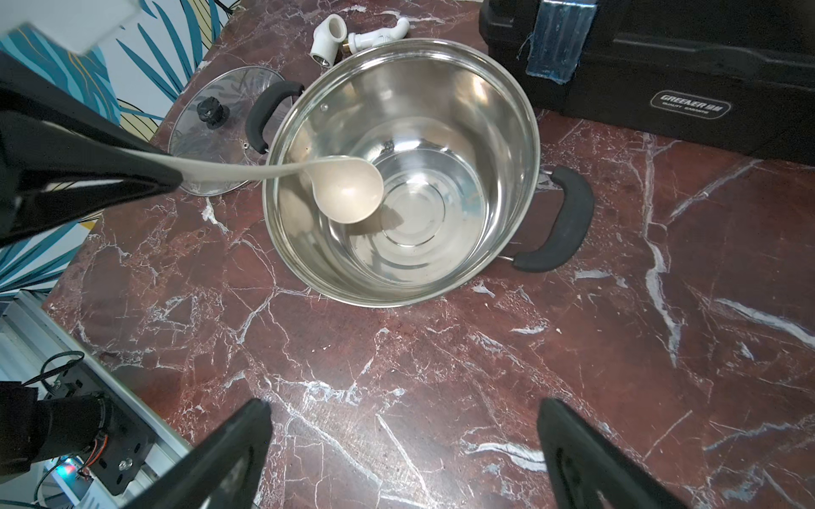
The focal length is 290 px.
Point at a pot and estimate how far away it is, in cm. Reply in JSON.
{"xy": [420, 107], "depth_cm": 33.4}
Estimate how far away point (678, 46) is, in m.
0.237
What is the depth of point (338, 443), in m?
0.316
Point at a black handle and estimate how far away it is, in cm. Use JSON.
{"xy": [573, 221], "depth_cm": 20.5}
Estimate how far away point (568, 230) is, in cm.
20.4
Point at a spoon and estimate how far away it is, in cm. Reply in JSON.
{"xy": [346, 181], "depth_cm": 34.2}
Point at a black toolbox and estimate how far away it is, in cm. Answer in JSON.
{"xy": [700, 71], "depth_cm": 24.2}
